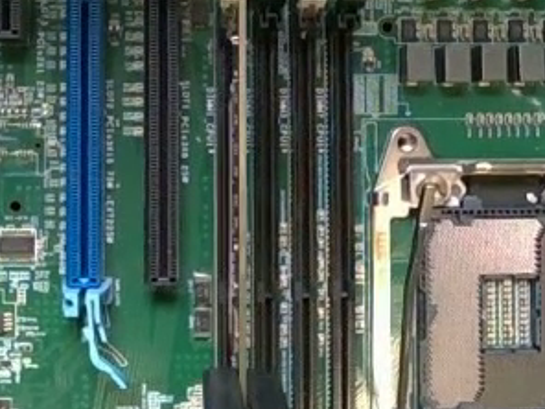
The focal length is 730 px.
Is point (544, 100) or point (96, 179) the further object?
point (544, 100)

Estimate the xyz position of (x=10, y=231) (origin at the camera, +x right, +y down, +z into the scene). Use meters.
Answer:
(-0.071, 0.007, 0.193)

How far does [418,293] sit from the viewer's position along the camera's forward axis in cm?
21.0

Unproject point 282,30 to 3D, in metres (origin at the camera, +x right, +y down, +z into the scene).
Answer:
(0.003, -0.048, 0.198)

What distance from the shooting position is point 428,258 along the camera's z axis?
0.210 m

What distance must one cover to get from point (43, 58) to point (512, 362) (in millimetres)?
155

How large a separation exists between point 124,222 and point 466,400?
0.350ft

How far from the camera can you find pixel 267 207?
20.2cm

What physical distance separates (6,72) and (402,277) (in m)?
0.123

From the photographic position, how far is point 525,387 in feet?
0.711

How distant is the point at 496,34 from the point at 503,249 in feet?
0.199

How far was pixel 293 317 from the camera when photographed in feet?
0.673

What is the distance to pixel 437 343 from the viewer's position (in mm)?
212

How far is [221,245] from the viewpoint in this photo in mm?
201

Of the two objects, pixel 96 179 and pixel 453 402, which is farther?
pixel 453 402

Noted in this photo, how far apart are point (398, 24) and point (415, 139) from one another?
0.106ft

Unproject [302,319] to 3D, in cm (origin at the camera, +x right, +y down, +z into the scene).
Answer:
(0.8, 3.1, 20.5)

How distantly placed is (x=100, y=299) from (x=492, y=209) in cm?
11.1

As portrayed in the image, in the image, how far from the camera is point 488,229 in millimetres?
212

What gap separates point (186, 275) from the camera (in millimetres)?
201
